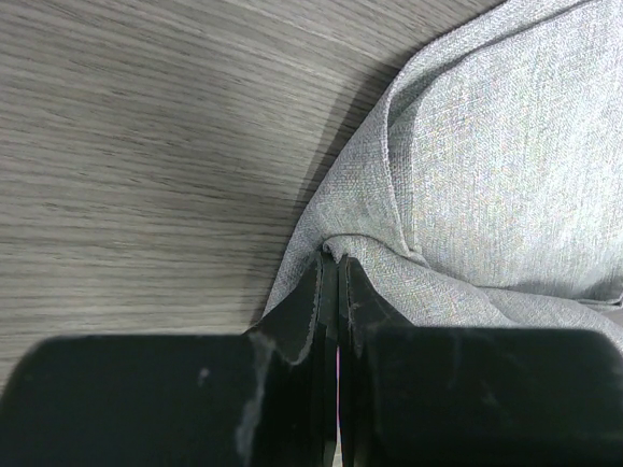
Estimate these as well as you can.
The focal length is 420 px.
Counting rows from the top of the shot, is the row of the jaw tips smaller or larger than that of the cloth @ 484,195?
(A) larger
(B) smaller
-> A
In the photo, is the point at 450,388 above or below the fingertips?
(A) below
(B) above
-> A
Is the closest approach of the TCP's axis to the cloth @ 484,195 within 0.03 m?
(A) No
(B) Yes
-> A
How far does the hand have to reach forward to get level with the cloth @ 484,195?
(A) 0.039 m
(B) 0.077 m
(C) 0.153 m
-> A
